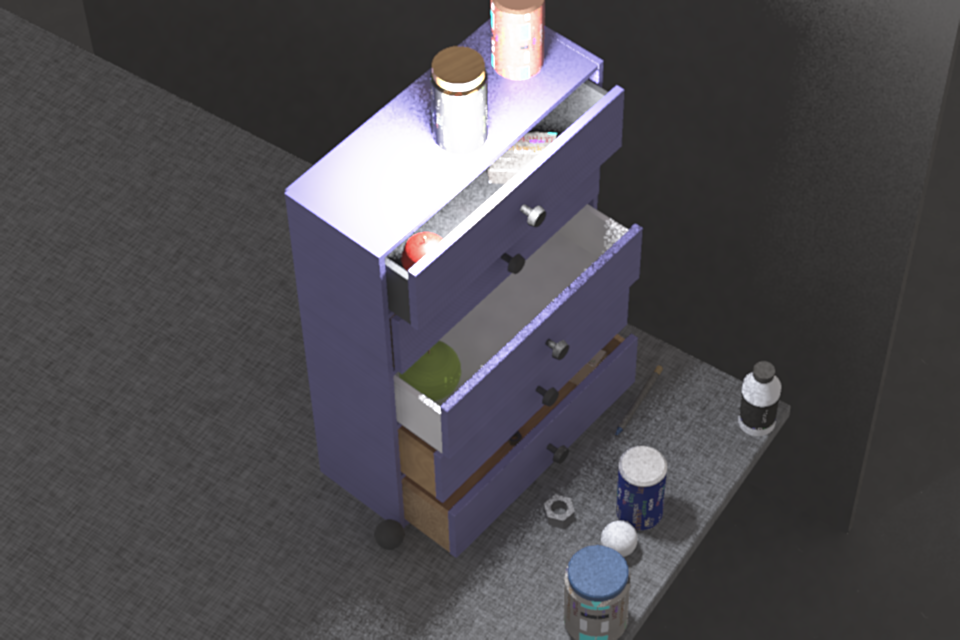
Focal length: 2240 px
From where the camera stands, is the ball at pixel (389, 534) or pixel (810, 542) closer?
The nearer one is the ball at pixel (389, 534).
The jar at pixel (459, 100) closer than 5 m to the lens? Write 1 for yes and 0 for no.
1
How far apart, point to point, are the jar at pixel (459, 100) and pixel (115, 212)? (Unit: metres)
approx 1.00 m
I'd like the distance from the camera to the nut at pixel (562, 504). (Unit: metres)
Approximately 3.14 m.
